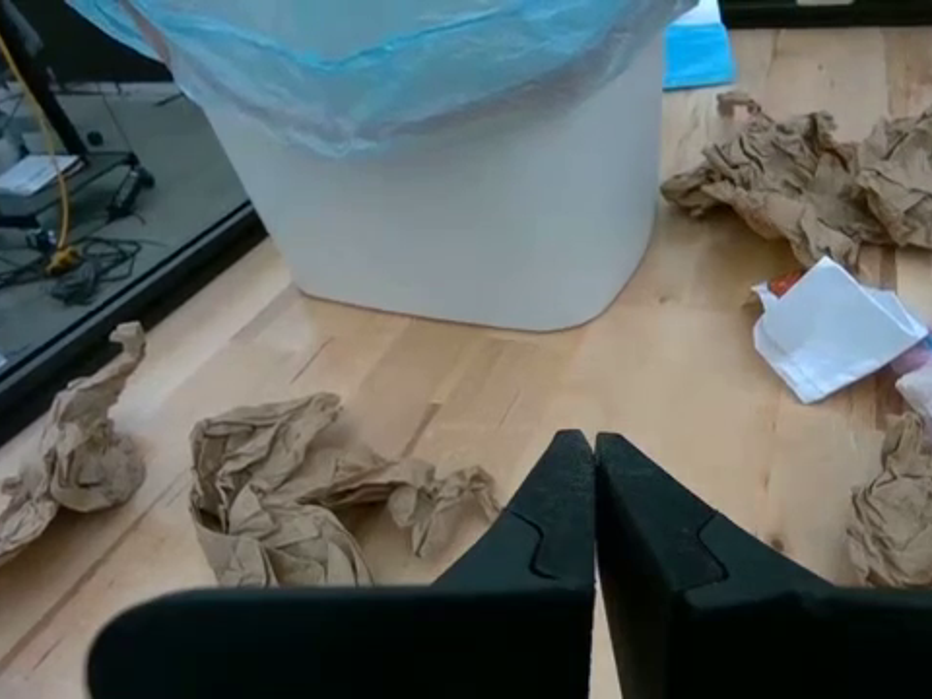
[INFO] width of the folded white wrapper at <833, 334>: 5 centimetres
